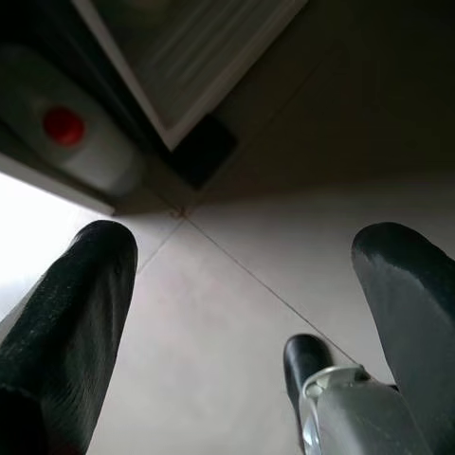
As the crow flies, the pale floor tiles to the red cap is 33.4 cm.
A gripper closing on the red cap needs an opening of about 4.9 cm.
